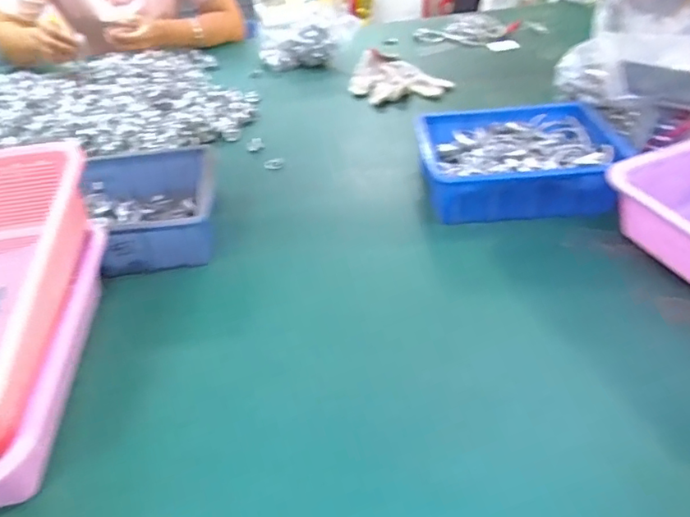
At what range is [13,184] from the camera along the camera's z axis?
0.598 metres

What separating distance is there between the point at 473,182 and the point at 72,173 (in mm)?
424

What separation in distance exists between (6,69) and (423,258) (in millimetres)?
1025

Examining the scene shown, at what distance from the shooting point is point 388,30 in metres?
1.176

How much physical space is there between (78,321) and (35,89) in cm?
61.2

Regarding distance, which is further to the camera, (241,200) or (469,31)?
(469,31)

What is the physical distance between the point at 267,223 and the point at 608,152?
0.431 metres

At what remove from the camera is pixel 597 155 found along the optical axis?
2.037 ft

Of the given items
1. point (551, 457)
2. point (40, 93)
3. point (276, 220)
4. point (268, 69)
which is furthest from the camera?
point (268, 69)

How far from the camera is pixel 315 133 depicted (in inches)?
33.61

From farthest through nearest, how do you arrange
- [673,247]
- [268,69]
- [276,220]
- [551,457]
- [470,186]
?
1. [268,69]
2. [276,220]
3. [470,186]
4. [673,247]
5. [551,457]

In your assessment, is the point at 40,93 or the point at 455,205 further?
the point at 40,93

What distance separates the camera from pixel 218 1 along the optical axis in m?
1.186

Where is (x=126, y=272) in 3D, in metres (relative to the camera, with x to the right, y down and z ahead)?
(-0.251, 0.016, 0.597)

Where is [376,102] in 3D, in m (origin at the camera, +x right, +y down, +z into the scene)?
(0.055, -0.273, 0.905)

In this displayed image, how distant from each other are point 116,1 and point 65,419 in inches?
39.76

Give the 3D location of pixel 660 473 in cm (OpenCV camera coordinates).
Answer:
(25.0, 17.0, 41.1)

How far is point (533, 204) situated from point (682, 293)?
0.180 meters

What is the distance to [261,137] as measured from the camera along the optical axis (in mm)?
837

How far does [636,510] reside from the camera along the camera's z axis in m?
0.391

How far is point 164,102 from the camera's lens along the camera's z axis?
885 millimetres

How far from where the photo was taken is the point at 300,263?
0.615m
